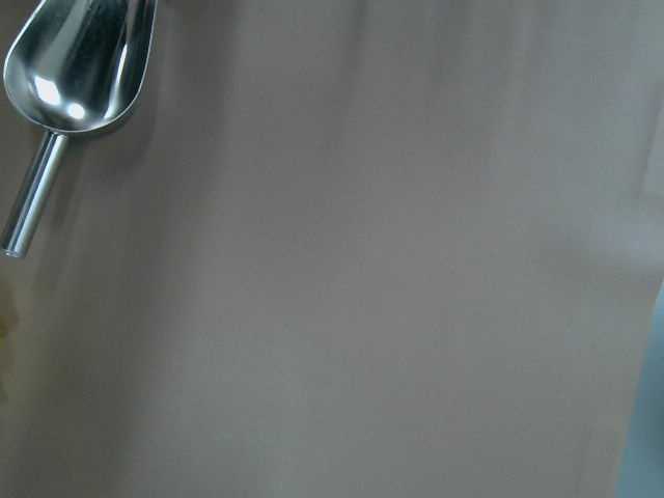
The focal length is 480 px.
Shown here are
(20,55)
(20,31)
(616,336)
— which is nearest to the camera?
(20,55)

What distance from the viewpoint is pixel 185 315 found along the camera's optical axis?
0.403 metres

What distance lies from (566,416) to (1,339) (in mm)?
489

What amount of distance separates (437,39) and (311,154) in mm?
142

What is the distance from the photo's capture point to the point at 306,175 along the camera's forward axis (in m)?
0.402

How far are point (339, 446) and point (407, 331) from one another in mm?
116

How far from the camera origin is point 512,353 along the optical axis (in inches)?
16.55

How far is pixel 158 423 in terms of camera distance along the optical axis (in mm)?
406

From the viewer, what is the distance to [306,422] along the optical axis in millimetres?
413

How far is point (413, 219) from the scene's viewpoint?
0.409 m

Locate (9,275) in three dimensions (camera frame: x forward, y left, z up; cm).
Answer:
(39.3, 26.6, -2.3)

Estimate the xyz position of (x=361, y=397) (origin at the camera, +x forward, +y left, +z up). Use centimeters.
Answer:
(41.5, -2.4, -13.0)

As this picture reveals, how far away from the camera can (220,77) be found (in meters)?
0.394

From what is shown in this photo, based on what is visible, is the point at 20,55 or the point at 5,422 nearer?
the point at 20,55

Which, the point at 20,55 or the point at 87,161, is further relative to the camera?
the point at 87,161

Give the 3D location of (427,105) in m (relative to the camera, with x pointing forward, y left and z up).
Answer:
(0.405, -0.080, 0.120)

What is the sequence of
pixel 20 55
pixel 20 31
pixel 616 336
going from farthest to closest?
1. pixel 616 336
2. pixel 20 31
3. pixel 20 55

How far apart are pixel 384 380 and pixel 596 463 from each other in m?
0.209

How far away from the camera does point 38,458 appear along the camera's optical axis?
0.402 m

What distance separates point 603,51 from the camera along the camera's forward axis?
0.411m

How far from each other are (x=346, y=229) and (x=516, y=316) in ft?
0.549

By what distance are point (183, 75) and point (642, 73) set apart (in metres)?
0.391

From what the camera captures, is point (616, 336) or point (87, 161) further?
point (616, 336)
